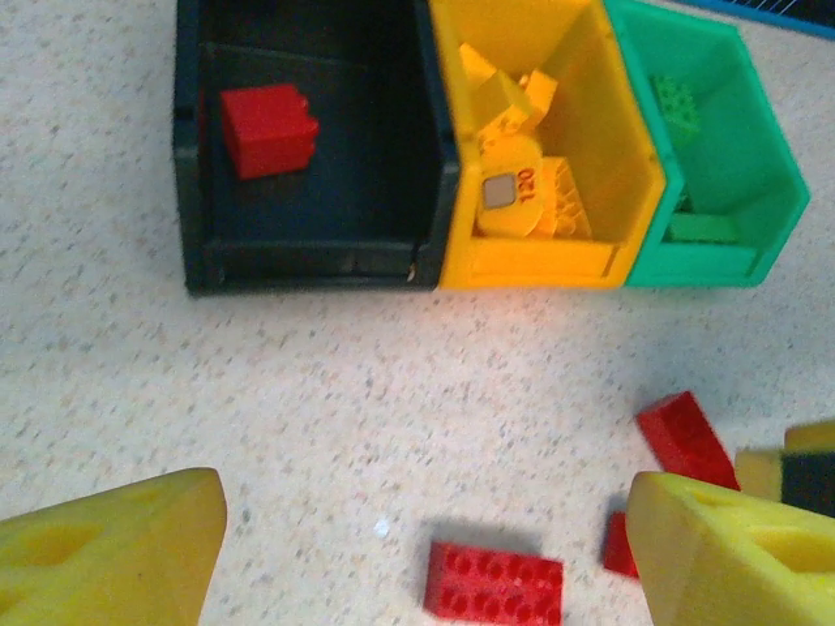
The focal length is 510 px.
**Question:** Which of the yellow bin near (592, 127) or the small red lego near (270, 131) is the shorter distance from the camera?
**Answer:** The small red lego is closer to the camera.

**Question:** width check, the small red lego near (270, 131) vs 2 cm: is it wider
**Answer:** yes

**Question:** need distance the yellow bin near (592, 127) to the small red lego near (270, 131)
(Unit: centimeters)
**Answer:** They're about 19.2 cm apart.

